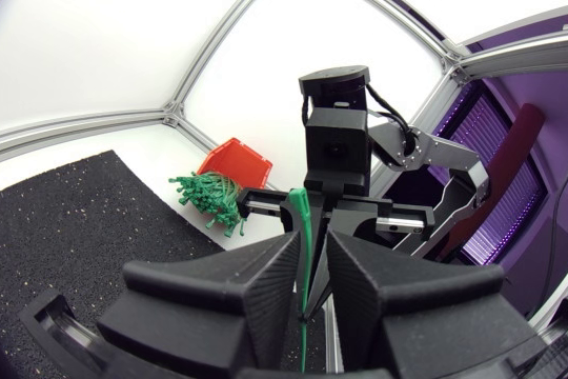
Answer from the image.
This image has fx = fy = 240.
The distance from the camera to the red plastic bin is 0.648m.
